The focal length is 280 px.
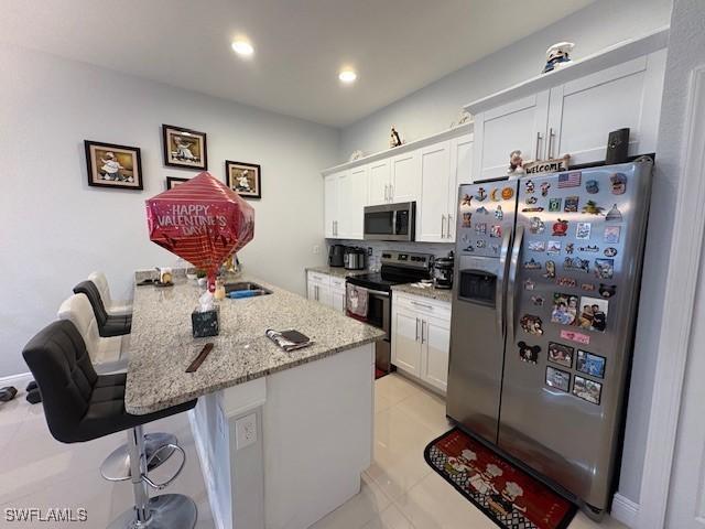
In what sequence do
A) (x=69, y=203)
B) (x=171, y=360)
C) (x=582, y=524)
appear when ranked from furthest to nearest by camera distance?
(x=69, y=203)
(x=582, y=524)
(x=171, y=360)

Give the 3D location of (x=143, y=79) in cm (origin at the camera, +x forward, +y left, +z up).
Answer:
(284, 208, 184)

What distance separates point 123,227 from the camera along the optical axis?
287 centimetres

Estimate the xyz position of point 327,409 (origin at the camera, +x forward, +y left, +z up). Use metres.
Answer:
(1.31, 0.11, -0.67)

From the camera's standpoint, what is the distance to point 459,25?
2.06 m

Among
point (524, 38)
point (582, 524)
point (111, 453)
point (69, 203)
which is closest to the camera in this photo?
point (582, 524)

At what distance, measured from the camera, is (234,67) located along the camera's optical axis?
103 inches

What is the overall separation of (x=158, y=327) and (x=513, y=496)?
6.87 feet

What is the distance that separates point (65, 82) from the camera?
2527 millimetres

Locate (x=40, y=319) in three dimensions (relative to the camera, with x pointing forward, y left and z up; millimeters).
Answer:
(2623, 2885, -504)

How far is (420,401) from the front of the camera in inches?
93.6

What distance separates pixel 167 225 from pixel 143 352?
1.89 ft

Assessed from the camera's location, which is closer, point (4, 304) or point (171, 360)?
point (171, 360)

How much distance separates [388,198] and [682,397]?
254 cm

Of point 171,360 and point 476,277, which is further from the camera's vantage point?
point 476,277

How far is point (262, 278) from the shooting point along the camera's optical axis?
3768 millimetres

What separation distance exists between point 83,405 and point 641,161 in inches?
96.4

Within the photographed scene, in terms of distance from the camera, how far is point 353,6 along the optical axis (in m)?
1.87

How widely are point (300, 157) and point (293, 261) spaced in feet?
4.76

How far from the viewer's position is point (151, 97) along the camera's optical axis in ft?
9.47

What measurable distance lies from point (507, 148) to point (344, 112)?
2.41 meters

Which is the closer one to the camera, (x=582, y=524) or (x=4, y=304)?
(x=582, y=524)

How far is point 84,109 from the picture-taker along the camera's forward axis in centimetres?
262
